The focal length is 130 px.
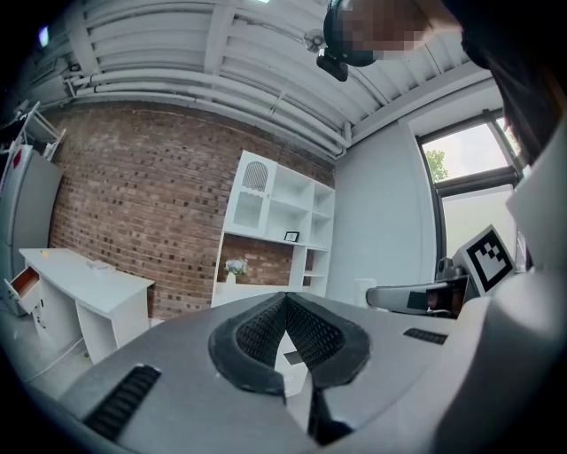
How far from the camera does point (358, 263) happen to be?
1321mm

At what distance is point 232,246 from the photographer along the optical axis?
1153 mm

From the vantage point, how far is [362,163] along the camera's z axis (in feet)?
4.83

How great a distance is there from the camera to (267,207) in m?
1.00

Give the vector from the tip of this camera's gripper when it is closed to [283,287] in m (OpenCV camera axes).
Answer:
(-0.016, 0.567, 1.143)

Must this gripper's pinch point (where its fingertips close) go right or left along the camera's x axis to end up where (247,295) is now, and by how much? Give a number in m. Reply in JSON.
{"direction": "left", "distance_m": 0.330}

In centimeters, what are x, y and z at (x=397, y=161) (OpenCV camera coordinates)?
(118.0, -66.8, 107.7)

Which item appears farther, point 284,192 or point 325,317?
point 284,192

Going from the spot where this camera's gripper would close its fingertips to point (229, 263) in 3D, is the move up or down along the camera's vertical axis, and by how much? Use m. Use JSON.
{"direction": "down", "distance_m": 0.235}

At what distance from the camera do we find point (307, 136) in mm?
1476

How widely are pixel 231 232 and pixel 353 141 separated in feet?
6.02

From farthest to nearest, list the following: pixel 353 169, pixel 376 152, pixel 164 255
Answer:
1. pixel 353 169
2. pixel 376 152
3. pixel 164 255

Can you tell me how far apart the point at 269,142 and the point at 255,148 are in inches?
8.56

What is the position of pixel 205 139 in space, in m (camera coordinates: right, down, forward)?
(-0.804, -0.867, 1.095)

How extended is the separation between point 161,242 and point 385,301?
1370 millimetres

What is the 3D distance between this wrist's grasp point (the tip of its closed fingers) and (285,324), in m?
0.03

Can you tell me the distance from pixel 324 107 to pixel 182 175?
181.1cm

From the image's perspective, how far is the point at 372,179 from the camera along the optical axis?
1.34 m

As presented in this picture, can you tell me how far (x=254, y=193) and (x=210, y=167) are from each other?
0.60 meters

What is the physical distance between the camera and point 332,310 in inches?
2.96

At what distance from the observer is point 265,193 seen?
100.5 cm

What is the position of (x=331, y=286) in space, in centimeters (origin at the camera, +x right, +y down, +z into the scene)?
(59.5, 78.0, 155.3)

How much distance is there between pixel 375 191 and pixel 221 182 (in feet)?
5.24

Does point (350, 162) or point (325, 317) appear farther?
point (350, 162)

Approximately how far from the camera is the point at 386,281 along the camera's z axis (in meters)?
1.01

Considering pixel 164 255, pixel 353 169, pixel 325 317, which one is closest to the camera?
pixel 325 317

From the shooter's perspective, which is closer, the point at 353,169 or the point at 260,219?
the point at 260,219
